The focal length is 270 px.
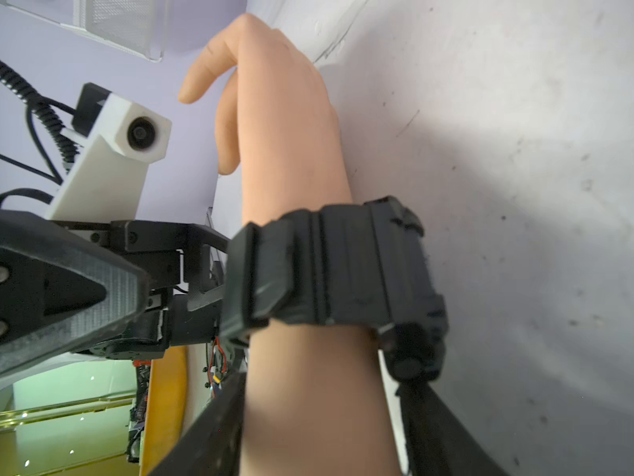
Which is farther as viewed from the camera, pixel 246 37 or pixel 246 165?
pixel 246 37

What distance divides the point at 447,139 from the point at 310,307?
0.260 ft

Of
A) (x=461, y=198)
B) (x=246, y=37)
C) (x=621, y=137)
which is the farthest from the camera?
(x=246, y=37)

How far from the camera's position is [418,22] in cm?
11.5

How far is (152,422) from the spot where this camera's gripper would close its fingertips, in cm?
57.2

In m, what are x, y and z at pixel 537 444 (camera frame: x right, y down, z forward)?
(0.061, 0.053, 0.074)

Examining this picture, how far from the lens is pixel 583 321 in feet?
0.22

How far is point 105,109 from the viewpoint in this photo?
161mm

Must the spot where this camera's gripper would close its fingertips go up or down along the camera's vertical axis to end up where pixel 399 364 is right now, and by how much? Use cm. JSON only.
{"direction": "up", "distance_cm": 1.8}

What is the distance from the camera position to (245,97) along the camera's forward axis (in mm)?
119

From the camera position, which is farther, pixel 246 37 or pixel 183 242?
pixel 183 242

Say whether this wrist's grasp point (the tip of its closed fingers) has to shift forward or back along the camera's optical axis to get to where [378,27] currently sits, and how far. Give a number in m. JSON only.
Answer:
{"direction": "forward", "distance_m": 0.043}

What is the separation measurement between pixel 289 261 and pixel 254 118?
7.0 cm

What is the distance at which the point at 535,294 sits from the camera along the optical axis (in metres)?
0.08

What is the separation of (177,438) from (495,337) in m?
0.64

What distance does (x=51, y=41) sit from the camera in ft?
1.38

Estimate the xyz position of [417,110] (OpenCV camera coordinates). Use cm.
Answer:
(4.3, -5.1, 11.3)

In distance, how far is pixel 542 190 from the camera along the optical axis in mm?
74

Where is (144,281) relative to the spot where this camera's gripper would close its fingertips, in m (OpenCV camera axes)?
(-0.071, -0.032, 0.012)

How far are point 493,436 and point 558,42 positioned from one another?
4.32 inches

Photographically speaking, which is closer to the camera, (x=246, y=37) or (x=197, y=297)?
(x=246, y=37)

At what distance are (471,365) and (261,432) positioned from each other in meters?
0.07

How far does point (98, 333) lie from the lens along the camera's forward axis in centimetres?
10.9

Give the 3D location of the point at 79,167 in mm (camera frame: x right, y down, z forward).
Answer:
(-141, -39, 159)

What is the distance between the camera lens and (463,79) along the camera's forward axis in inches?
3.73

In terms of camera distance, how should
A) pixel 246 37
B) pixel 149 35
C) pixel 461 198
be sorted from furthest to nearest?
1. pixel 149 35
2. pixel 246 37
3. pixel 461 198

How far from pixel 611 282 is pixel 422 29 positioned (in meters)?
0.11
